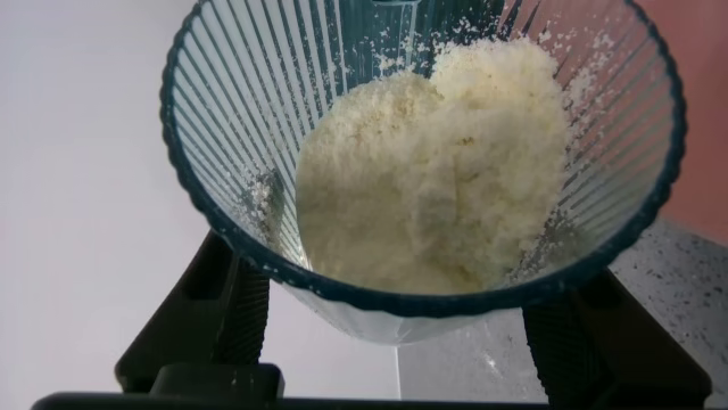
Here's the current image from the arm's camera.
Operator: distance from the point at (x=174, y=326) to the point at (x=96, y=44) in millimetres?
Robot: Around 558 mm.
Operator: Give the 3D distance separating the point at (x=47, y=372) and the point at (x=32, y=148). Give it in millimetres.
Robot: Around 336 mm.
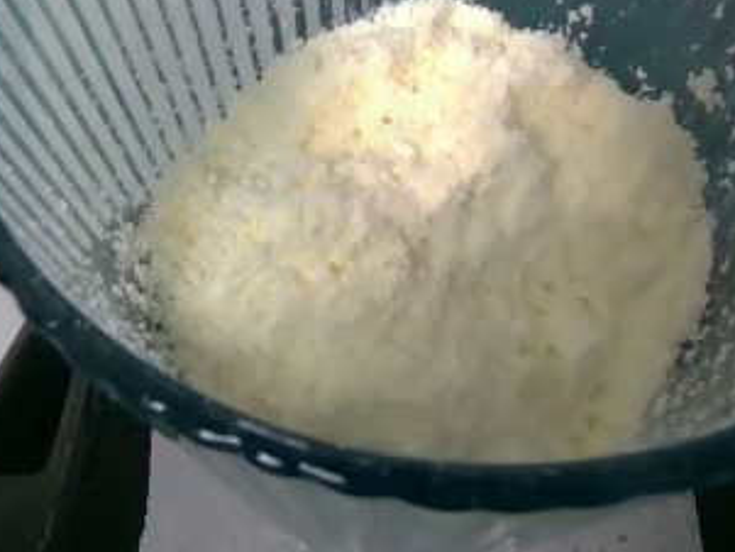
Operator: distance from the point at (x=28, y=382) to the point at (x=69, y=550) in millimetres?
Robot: Around 21 mm.
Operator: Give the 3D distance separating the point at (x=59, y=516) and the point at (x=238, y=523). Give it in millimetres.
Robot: Around 404 mm.
